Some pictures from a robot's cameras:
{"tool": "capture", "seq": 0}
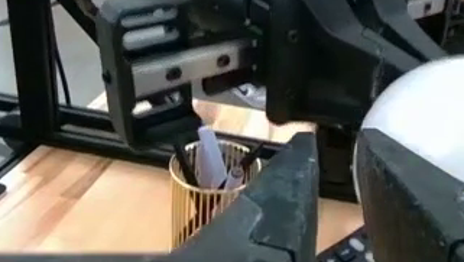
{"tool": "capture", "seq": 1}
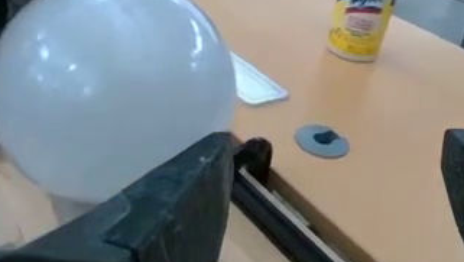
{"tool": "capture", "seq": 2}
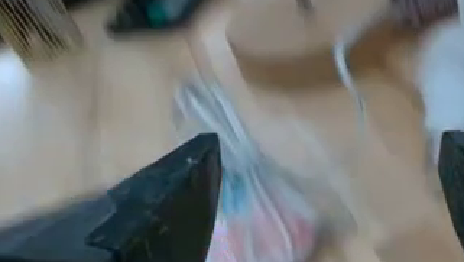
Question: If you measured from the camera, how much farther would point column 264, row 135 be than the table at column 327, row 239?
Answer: That's about 8.1 centimeters.

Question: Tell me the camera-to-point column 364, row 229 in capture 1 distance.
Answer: I'd estimate 49.3 centimeters.

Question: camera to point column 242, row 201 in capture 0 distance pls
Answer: It's roughly 7.3 centimeters from the lens.

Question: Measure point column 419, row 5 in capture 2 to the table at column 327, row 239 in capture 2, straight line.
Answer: Best guess: 20.0 centimeters.

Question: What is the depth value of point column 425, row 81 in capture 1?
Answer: Maybe 83.7 centimeters.

